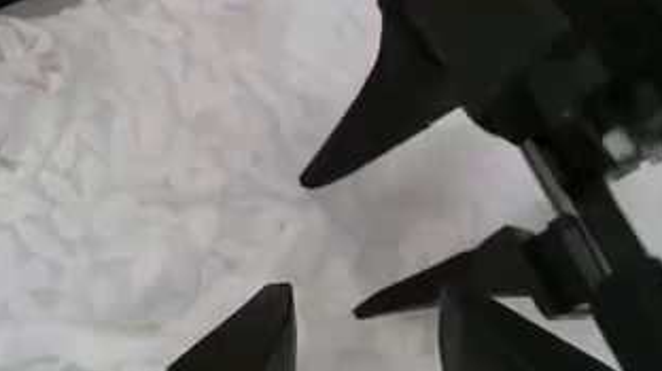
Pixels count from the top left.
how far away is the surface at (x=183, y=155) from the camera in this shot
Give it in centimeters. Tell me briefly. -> In camera coordinates, the surface at (x=183, y=155) has a depth of 28.9 centimeters.
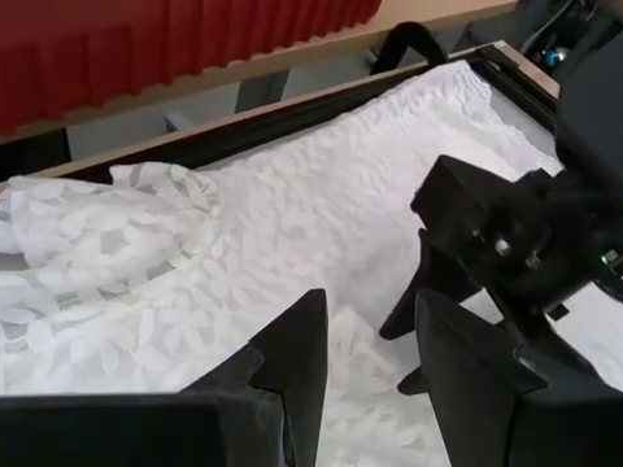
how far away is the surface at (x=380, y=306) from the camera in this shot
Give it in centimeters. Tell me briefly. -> In camera coordinates, the surface at (x=380, y=306) has a depth of 31.3 centimeters.
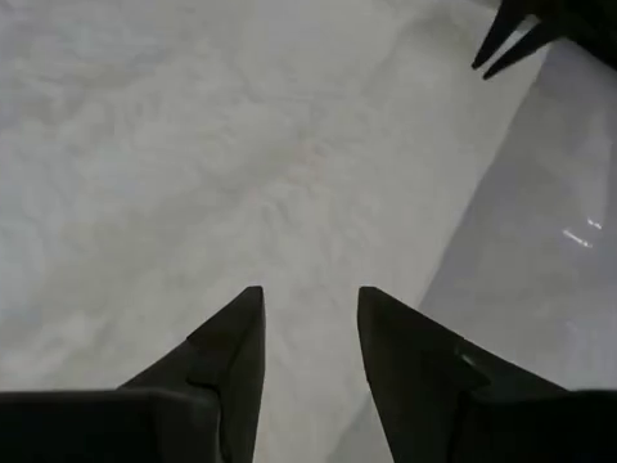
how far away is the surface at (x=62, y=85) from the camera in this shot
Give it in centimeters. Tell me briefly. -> In camera coordinates, the surface at (x=62, y=85) has a depth of 25.3 centimeters.
